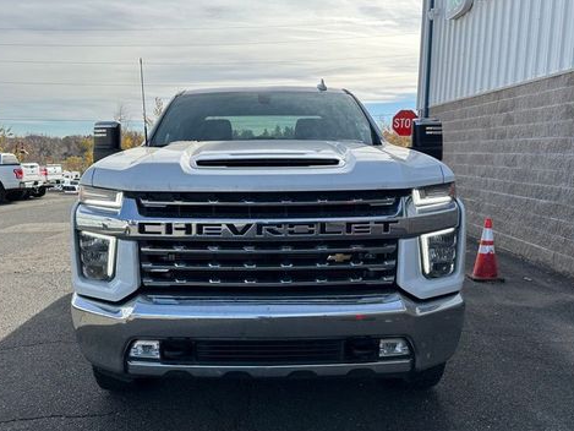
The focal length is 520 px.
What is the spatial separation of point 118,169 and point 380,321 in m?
1.48

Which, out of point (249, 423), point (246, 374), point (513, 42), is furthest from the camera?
point (513, 42)

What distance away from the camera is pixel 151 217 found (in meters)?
2.46

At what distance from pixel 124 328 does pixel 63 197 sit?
79.1 ft

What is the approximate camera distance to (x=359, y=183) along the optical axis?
8.18 ft

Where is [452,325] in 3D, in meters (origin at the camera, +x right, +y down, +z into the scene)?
(0.81, 0.54, 2.63)

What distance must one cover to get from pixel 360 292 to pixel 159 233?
1.01 meters

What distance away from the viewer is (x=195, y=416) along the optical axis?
118 inches

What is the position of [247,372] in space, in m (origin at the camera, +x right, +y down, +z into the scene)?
(-0.19, 0.74, 2.44)

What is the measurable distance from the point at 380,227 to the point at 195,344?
1.03m

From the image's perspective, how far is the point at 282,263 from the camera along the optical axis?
8.25 feet

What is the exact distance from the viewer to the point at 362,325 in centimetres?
241

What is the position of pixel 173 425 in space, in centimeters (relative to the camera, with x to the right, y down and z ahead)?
(-64, 118, 289)

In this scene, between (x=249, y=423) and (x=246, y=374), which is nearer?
(x=246, y=374)

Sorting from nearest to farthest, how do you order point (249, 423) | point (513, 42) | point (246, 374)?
1. point (246, 374)
2. point (249, 423)
3. point (513, 42)

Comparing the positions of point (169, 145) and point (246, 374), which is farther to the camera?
point (169, 145)

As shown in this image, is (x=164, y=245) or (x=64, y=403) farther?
(x=64, y=403)

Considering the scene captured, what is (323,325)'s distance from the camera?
7.86 feet

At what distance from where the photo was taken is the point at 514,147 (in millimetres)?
7947

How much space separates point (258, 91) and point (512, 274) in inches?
161

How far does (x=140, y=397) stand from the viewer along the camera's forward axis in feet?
10.5

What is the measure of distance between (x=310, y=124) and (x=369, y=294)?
5.88ft

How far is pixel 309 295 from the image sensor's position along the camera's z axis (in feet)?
8.32
